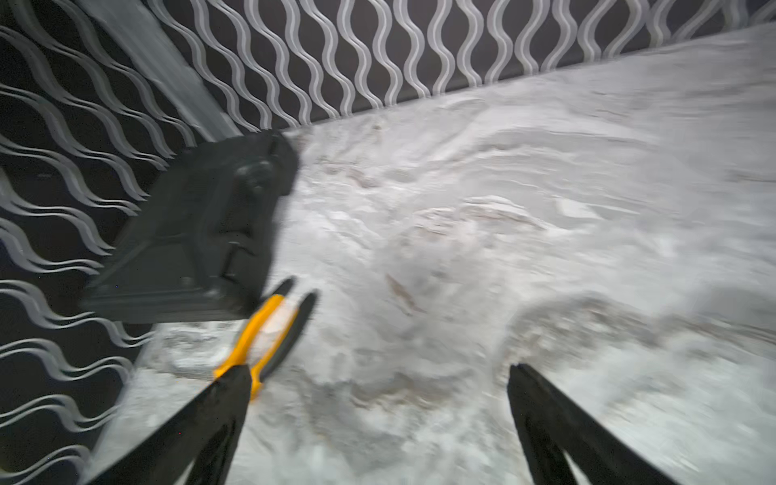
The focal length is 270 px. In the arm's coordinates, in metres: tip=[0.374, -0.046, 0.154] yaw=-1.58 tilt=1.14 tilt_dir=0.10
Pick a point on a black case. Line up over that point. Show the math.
Black case: pixel (197, 235)
Going straight down, the gripper lands at: (426, 421)
Offset right in the image: about -0.217 m
Offset up in the image: about 0.152 m
Image right, in the arm's axes = (cos(yaw), sin(yaw)) = (cos(-1.58), sin(-1.58)) = (-0.009, -1.000)
Image up, in the arm's axes = (-sin(yaw), cos(yaw)) = (1.000, -0.009)
Move = offset right * image right + offset up * image up = -0.217 * (-0.009, -1.000) + 0.152 * (1.000, -0.009) = (0.154, 0.216) m
Target = tip + move = (0.374, -0.046) + (0.154, 0.216) = (0.528, 0.170) m
Length of the move = sqrt(0.154^2 + 0.216^2) = 0.265 m
Lined up to begin with (within 0.02 m)? 0.265 >= 0.02, so no
